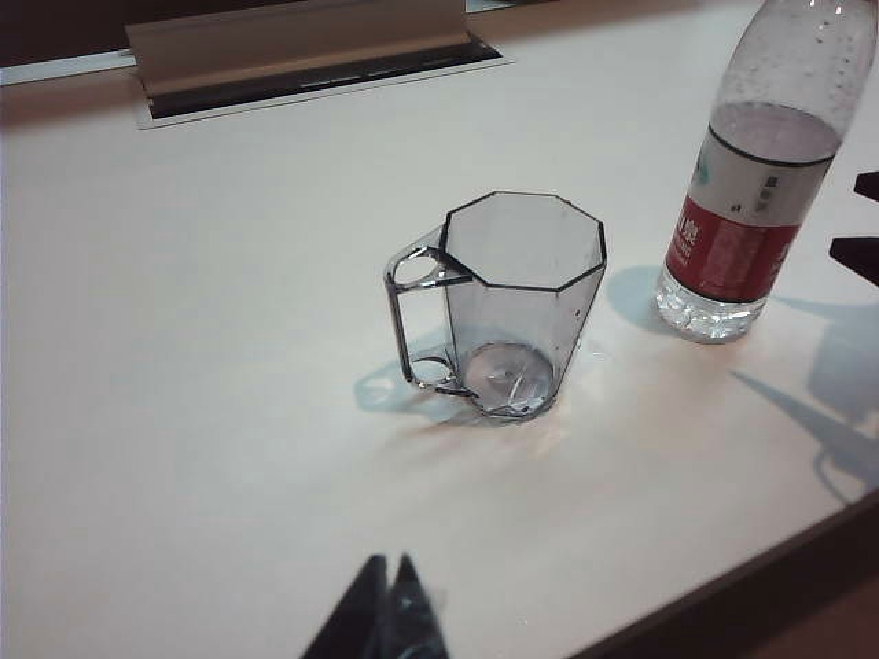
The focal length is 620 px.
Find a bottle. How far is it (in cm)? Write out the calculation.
Pixel: (798, 69)
Opposite edges: (705, 141), (820, 183)
Size in the image = √((820 − 705)² + (183 − 141)²) = 122 px
Real size ≈ 5.9 cm
Distance from the camera = focal length × real size ÷ size in the image = 620 × 5.9 ÷ 122 = 30.0 cm
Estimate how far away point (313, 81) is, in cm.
65.6
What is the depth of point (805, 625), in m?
0.294
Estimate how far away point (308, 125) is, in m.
0.585
